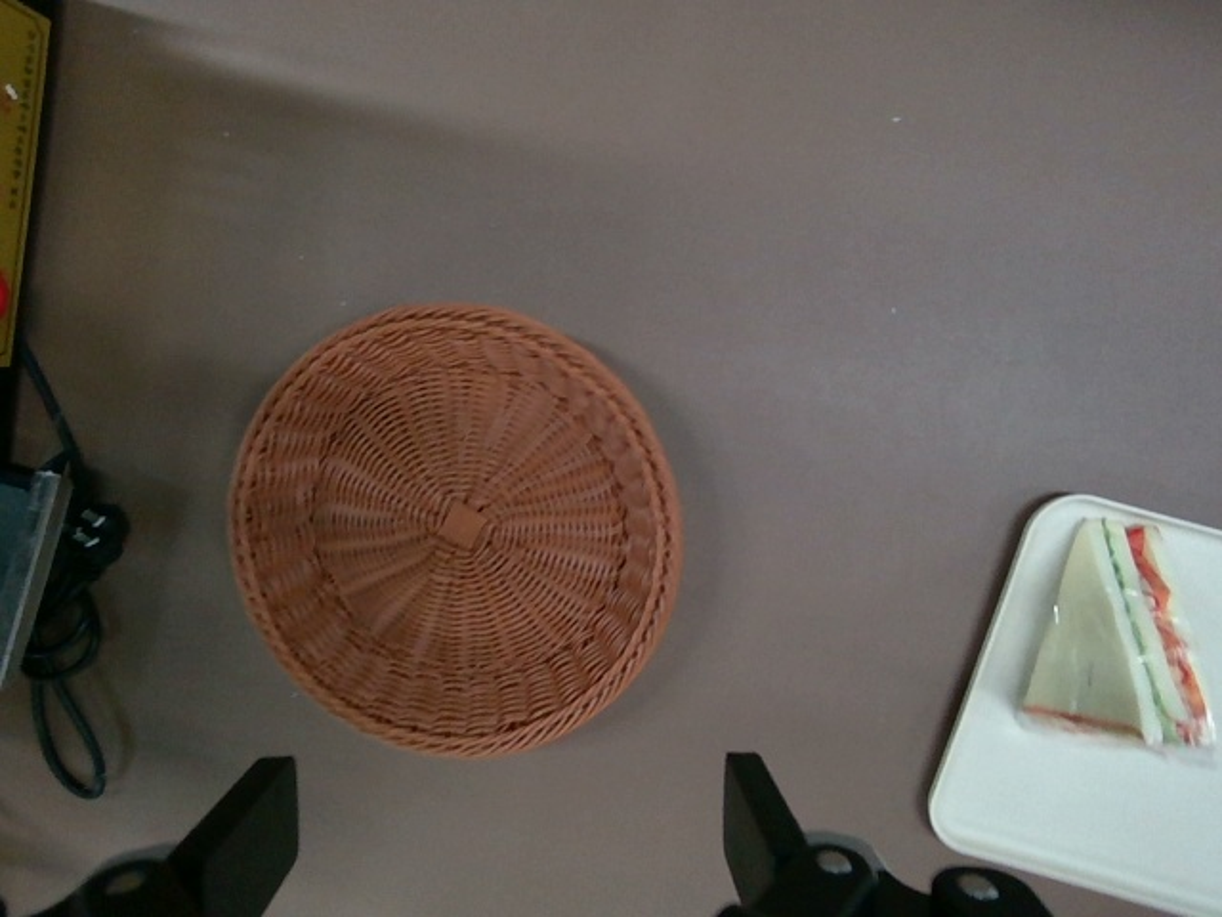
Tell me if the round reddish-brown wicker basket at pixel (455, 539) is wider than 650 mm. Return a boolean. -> false
